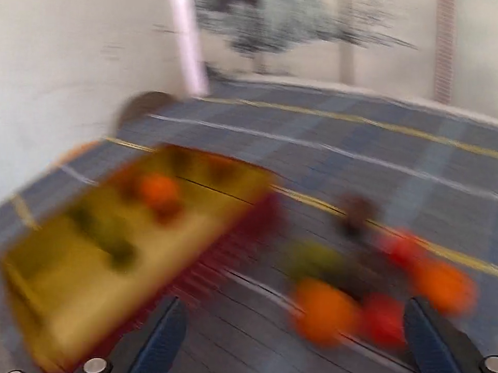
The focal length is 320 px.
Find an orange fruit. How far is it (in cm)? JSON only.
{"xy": [327, 315], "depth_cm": 18.1}
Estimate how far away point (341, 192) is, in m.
0.324
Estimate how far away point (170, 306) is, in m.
0.098
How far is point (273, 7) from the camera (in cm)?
119.2
